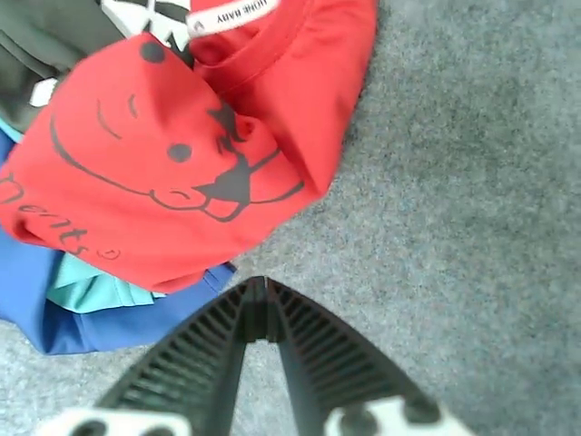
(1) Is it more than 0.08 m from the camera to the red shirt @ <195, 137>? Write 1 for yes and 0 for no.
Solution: 1
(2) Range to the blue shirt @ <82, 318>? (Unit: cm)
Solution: 25.9 cm.
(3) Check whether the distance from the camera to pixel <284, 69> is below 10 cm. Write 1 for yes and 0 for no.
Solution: 0
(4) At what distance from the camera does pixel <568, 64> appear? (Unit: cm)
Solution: 23.7 cm.
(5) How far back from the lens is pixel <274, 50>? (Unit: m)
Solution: 0.214 m.
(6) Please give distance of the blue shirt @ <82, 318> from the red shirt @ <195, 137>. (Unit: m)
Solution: 0.157 m.
